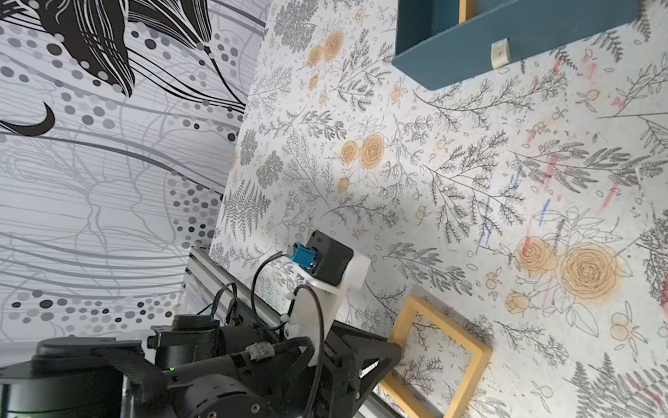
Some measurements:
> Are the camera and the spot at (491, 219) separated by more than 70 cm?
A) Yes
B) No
B
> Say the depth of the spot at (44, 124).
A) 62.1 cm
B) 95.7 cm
A
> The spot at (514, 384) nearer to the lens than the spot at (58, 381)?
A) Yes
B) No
B
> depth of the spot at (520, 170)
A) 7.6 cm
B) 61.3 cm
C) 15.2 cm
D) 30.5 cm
D
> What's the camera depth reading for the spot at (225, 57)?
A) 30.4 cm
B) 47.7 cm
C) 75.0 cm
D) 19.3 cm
C
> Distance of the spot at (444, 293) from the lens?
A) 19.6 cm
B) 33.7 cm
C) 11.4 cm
B
